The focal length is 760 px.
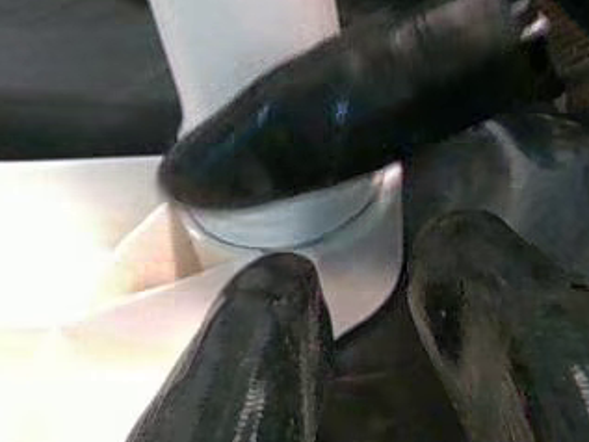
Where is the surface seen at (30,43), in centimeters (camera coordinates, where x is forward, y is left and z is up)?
(29.1, 10.2, 6.9)

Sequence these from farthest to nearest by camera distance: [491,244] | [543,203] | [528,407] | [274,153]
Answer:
[543,203] > [274,153] > [491,244] > [528,407]

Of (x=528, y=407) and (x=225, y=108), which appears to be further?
(x=225, y=108)

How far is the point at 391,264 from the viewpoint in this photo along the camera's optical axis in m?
0.18

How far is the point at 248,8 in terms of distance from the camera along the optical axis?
0.12 m

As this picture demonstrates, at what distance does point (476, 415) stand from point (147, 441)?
0.123 ft

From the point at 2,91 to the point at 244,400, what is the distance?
0.23 meters

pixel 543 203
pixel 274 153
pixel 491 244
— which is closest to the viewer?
pixel 491 244

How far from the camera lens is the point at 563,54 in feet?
0.40

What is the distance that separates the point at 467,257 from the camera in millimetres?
87

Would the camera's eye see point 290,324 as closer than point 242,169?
Yes

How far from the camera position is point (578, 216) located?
0.19 metres

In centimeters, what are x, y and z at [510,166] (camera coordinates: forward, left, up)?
(20.5, -5.9, 1.5)

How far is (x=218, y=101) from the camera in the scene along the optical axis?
0.14m

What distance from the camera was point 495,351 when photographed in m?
0.07

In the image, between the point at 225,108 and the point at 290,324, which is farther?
the point at 225,108

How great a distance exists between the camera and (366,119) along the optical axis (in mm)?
123

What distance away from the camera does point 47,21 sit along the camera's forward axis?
0.30 meters

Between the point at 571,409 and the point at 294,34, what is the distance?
8.2cm

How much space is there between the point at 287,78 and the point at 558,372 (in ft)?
0.24

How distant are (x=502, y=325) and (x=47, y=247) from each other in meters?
0.16

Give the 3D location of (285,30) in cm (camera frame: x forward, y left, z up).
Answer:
(12.5, 0.2, 3.2)

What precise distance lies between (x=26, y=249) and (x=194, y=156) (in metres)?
0.09
